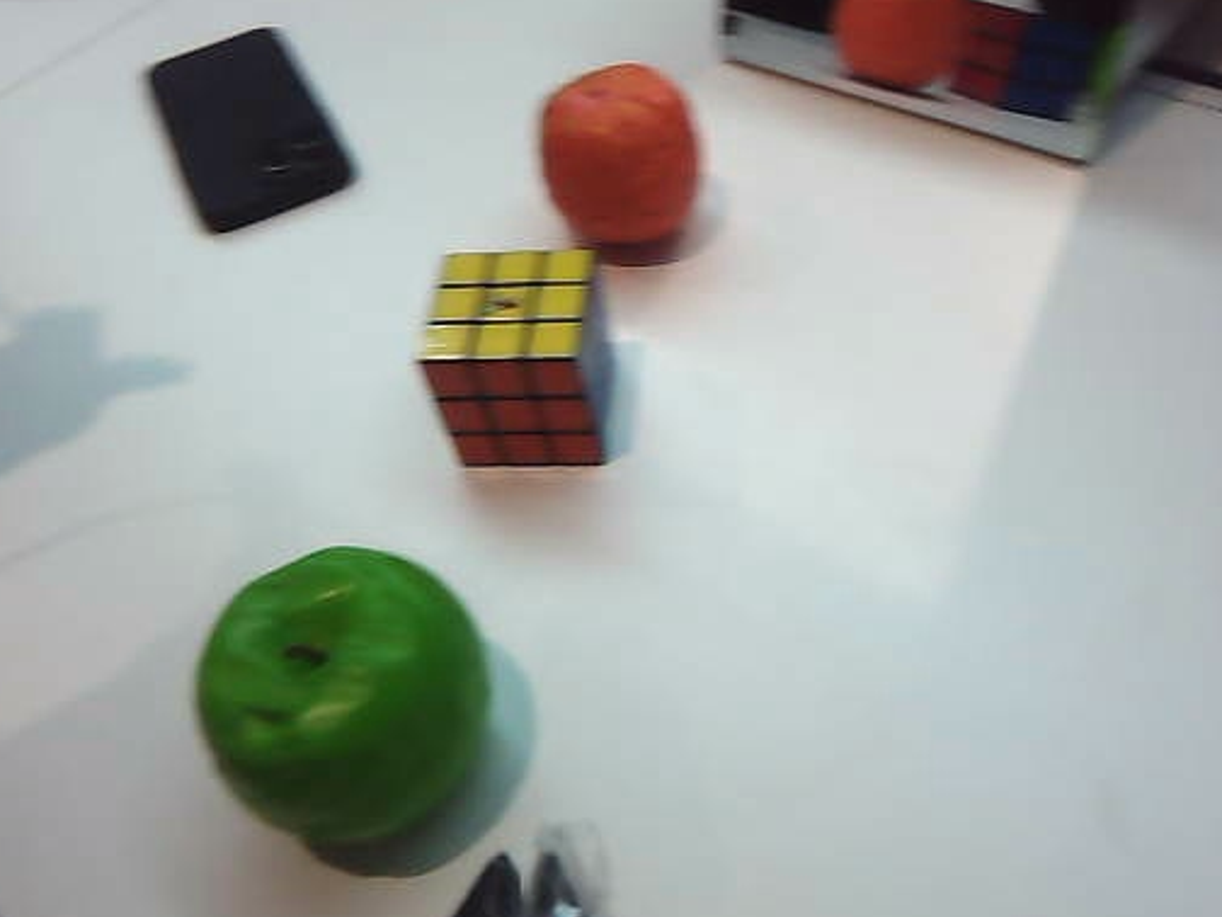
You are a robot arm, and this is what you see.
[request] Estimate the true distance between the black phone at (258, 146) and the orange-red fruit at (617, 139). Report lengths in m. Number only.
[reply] 0.220
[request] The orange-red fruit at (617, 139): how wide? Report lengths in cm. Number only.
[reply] 6.3
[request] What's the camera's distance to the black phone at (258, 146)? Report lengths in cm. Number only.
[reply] 55.6
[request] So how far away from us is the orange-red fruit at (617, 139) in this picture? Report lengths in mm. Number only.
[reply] 435
